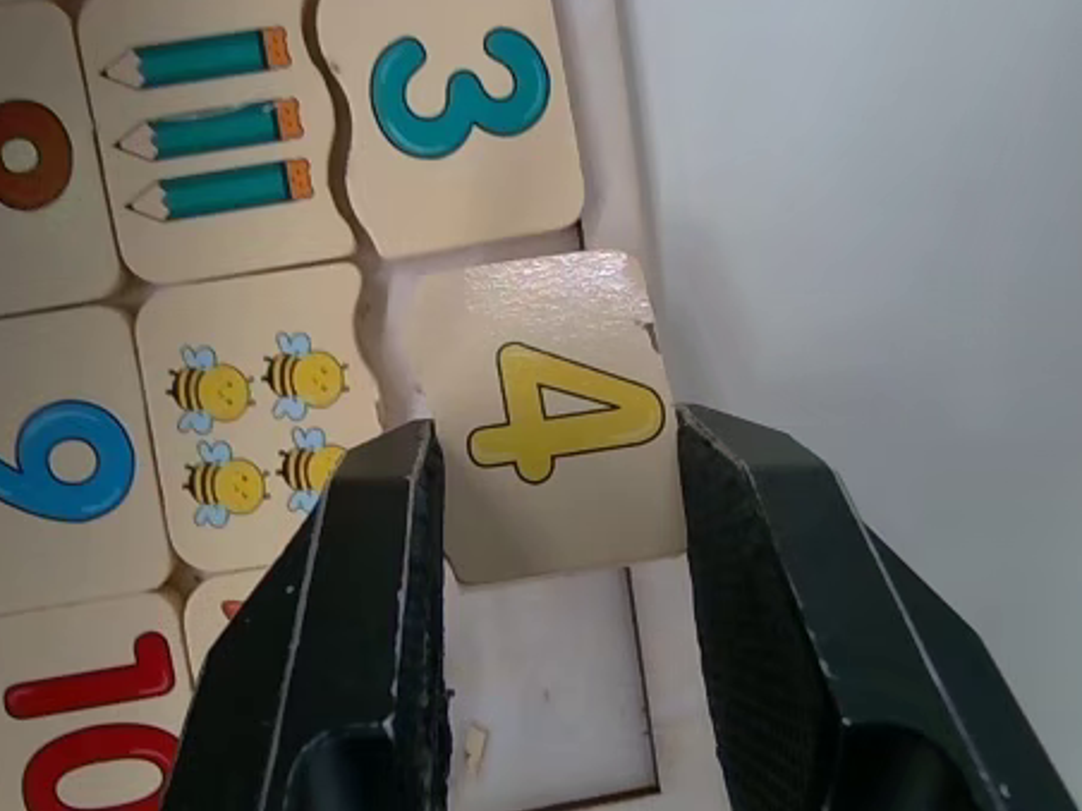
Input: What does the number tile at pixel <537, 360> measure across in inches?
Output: I'd say 1.0 inches.
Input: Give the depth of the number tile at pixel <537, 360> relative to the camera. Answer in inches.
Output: Estimated at 3.9 inches.
